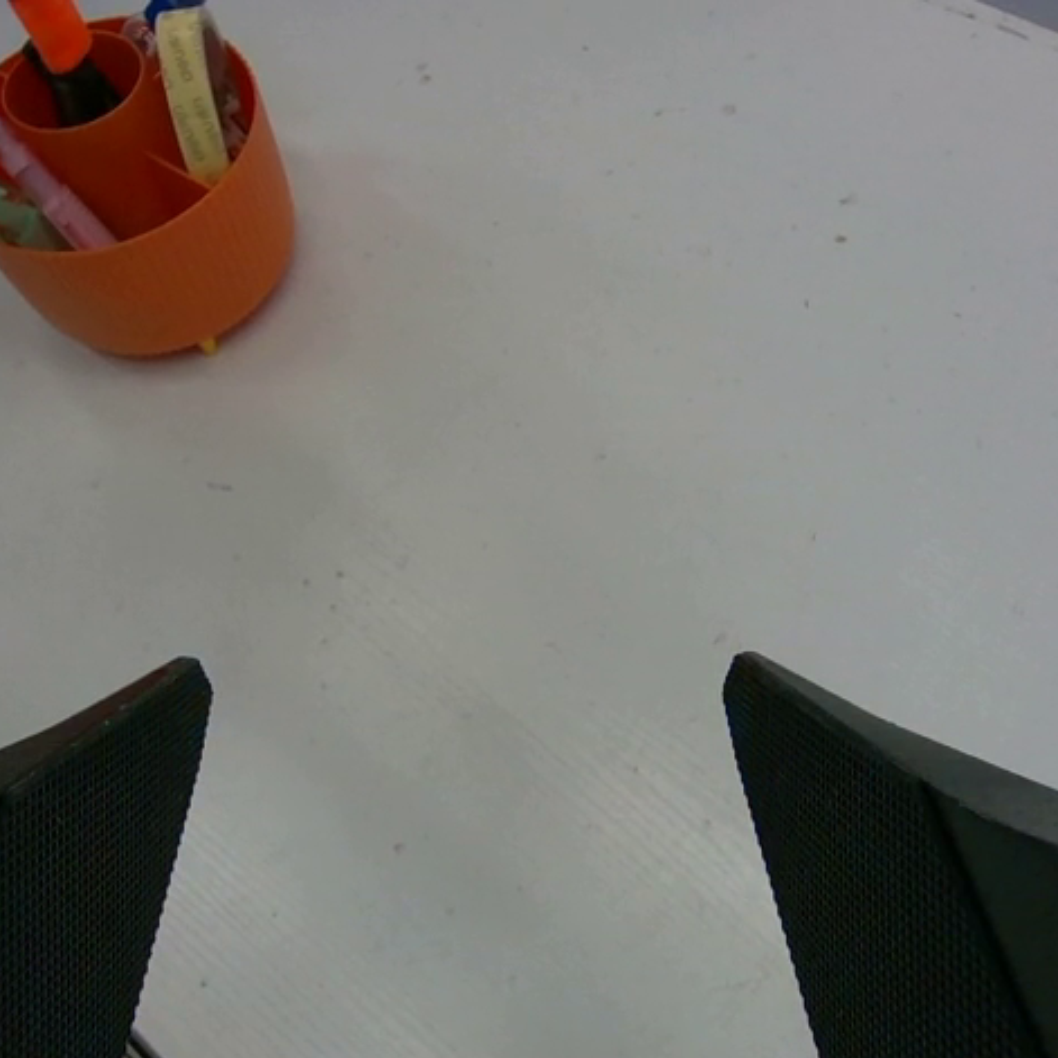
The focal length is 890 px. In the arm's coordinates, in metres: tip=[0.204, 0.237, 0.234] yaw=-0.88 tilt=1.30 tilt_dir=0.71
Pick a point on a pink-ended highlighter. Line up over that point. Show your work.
Pink-ended highlighter: pixel (68, 214)
Where the gripper would land: (521, 830)
Error right in the picture ≈ -0.184 m
Error up in the picture ≈ 0.243 m
Picture right, in the arm's axes = (cos(yaw), sin(yaw)) = (cos(-0.88), sin(-0.88)) = (0.637, -0.771)
Picture up, in the arm's axes = (-sin(yaw), cos(yaw)) = (0.771, 0.637)
Move = error right × picture right + error up × picture up = -0.184 × (0.637, -0.771) + 0.243 × (0.771, 0.637) = (0.070, 0.297) m
Goal = tip + move = (0.204, 0.237) + (0.070, 0.297) = (0.274, 0.534) m
Length of the move = √(0.070² + 0.297²) = 0.305 m
Lined up before the move (within 0.02 m)? 0.305 ≥ 0.02, so no
